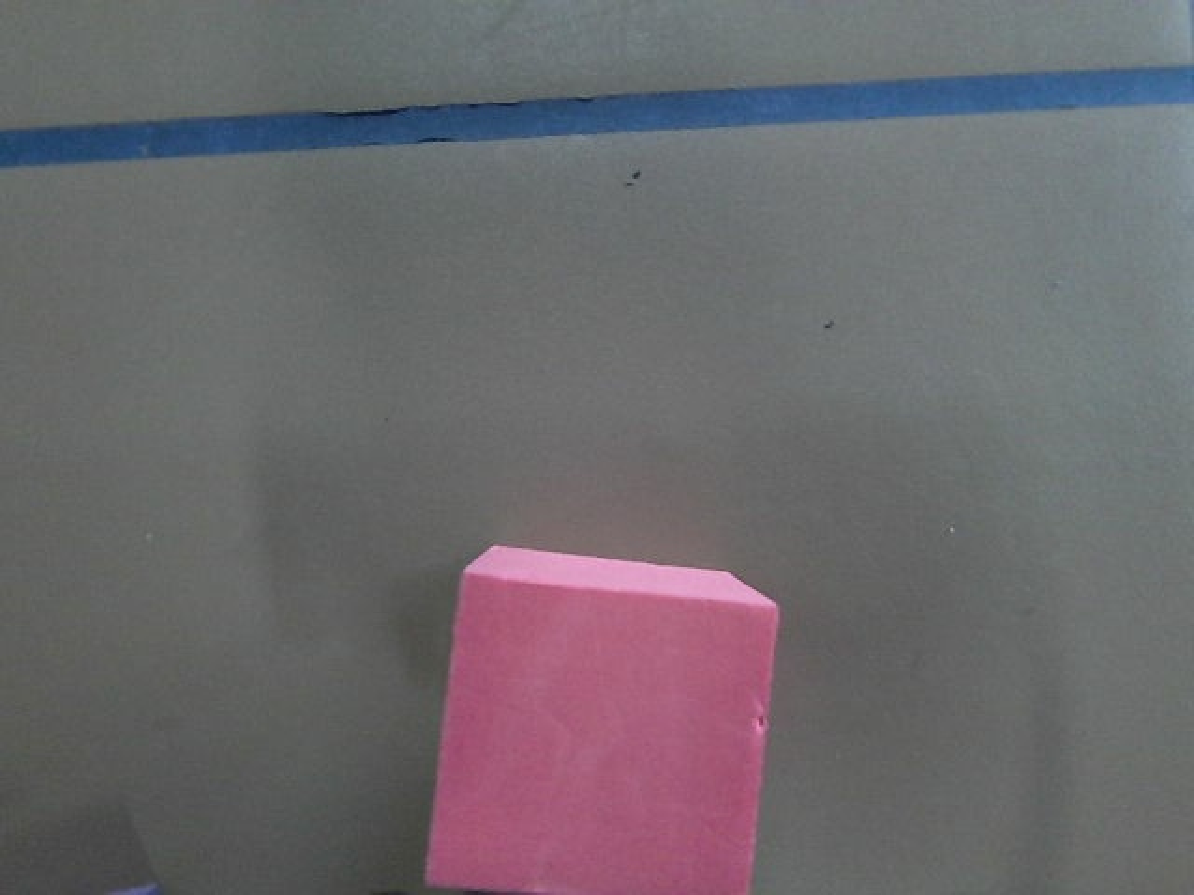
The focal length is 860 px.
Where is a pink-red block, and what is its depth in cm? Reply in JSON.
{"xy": [601, 724], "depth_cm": 16.6}
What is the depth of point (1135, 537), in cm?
22.8
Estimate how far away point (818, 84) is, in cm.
23.0
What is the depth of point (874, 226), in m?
0.229
